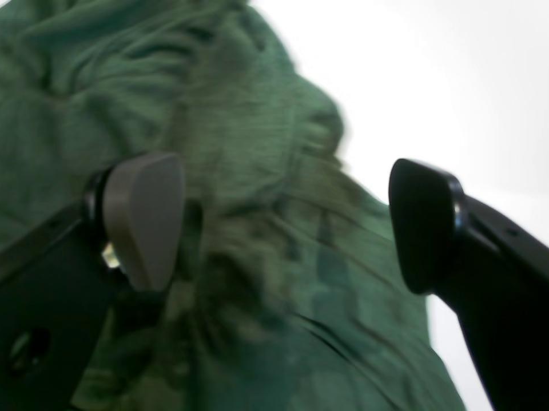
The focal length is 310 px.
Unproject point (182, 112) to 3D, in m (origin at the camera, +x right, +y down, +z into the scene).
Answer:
(-0.054, -0.055, 0.187)

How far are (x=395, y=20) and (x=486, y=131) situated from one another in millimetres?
114

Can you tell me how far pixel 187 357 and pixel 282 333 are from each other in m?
0.054

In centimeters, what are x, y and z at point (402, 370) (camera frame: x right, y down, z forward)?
(7.7, 10.0, 18.7)

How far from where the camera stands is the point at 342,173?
200 millimetres

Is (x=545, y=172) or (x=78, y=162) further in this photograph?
(x=545, y=172)

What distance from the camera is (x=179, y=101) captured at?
18.8 centimetres

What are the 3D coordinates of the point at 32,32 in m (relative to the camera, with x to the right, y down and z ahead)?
(-0.138, -0.099, 0.181)

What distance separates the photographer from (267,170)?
18.2cm

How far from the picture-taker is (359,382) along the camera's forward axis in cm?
18.5

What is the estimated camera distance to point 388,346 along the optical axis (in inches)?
7.36

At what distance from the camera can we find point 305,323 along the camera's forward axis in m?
0.179

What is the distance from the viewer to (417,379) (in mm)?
188

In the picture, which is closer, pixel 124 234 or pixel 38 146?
pixel 124 234

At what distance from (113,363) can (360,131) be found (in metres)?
0.220

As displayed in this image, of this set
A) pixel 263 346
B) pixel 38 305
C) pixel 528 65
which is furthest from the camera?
pixel 528 65

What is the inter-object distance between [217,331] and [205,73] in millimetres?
151

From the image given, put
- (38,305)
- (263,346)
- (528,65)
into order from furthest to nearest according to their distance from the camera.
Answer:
(528,65) > (263,346) > (38,305)

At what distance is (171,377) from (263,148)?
13.9 cm

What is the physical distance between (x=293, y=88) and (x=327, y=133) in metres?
0.039

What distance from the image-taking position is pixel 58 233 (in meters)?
0.064

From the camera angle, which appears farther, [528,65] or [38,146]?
[528,65]

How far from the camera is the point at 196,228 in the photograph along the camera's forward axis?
180mm
